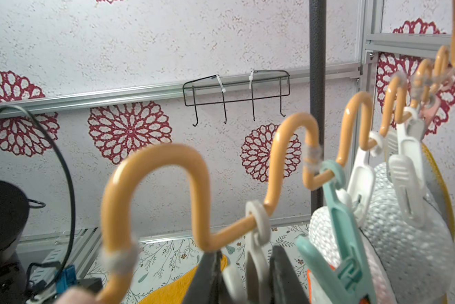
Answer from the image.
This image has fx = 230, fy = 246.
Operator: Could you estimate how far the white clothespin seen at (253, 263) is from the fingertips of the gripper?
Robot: The distance separating the white clothespin seen at (253, 263) from the fingertips is 1.6 centimetres.
